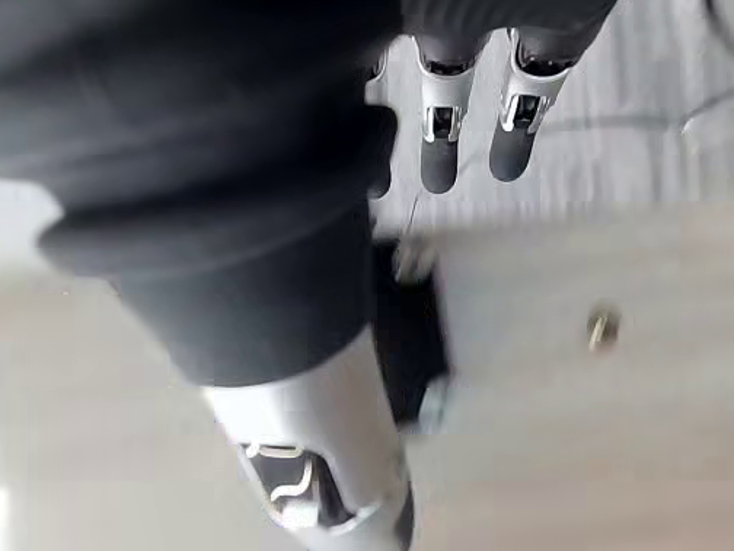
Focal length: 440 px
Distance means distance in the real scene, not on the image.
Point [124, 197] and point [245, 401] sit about 3 cm from each other.
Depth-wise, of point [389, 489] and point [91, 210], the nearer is point [91, 210].
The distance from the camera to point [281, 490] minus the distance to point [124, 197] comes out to 2 cm.
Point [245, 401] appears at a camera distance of 6 cm.
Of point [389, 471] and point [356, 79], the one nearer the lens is point [356, 79].
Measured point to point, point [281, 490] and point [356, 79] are 6 cm apart.
